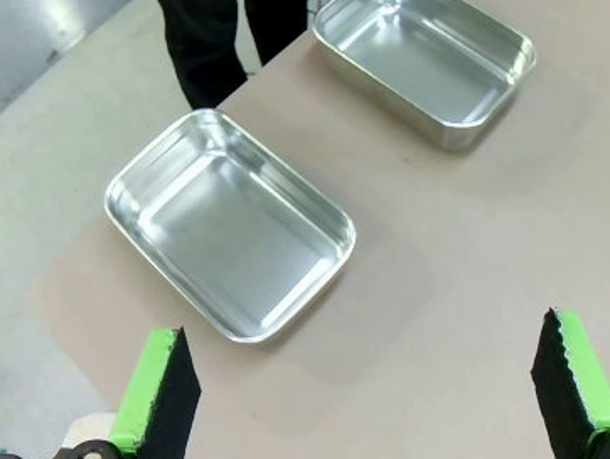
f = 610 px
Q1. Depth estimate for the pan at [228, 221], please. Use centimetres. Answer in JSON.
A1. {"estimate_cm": 51.8}

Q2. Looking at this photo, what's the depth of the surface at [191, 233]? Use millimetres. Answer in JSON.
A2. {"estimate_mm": 516}

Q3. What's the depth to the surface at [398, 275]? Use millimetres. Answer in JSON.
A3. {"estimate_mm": 489}

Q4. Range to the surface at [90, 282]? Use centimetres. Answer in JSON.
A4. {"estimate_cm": 50.7}

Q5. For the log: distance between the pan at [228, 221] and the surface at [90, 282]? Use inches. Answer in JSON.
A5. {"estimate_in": 5.2}

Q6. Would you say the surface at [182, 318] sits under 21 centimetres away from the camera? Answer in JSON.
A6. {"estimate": false}

